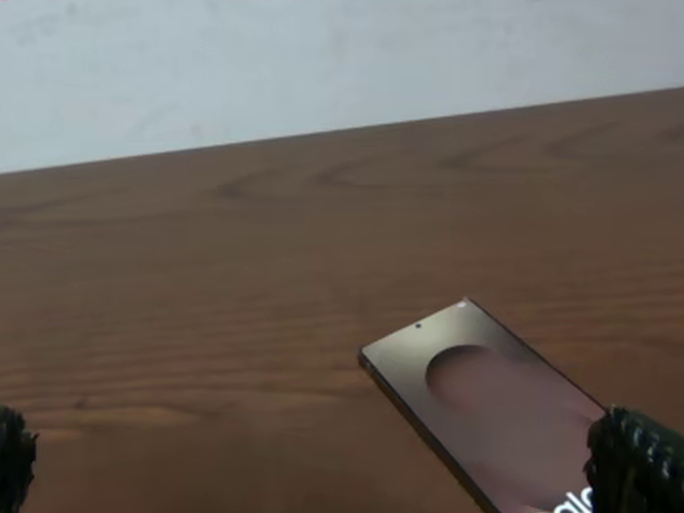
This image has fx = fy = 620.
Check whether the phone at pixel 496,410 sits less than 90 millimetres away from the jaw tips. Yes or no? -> no
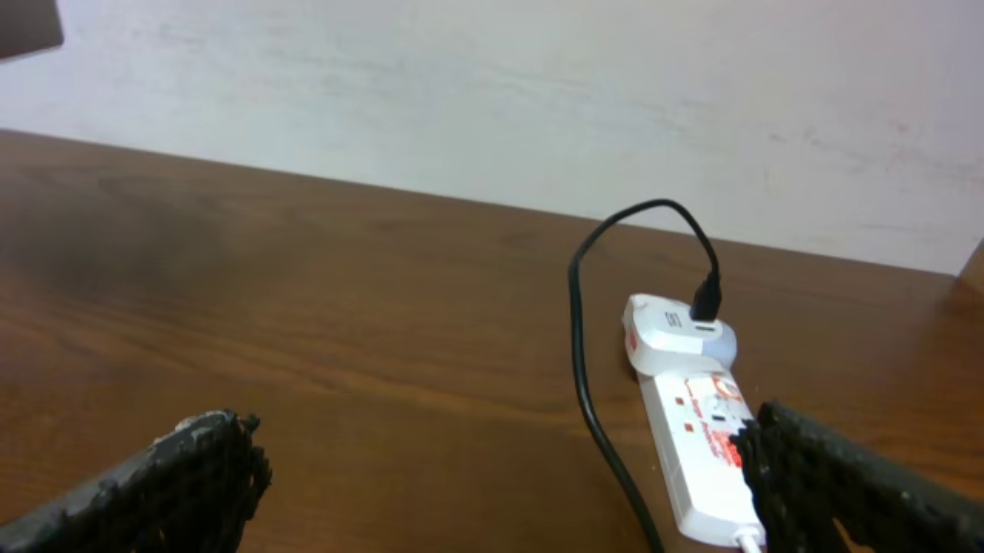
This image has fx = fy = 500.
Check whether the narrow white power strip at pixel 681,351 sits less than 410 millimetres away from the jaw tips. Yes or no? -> yes
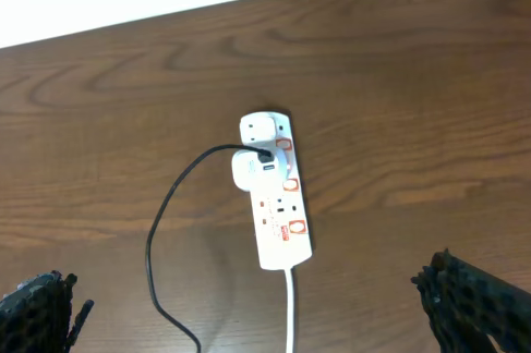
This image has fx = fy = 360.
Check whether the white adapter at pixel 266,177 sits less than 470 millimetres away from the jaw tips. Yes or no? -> yes
